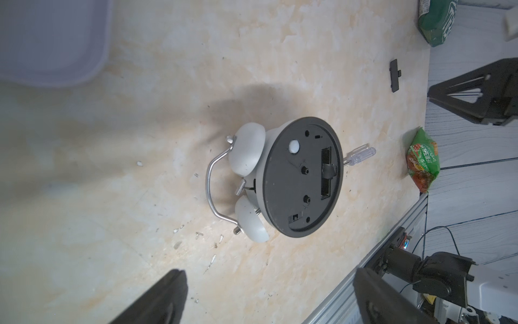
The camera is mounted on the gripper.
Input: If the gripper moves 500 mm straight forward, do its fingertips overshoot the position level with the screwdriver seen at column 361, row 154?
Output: Yes.
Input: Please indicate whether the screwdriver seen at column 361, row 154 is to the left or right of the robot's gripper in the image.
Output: right
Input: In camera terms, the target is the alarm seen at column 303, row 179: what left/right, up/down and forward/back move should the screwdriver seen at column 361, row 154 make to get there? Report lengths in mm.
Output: left: 131 / down: 35 / back: 136
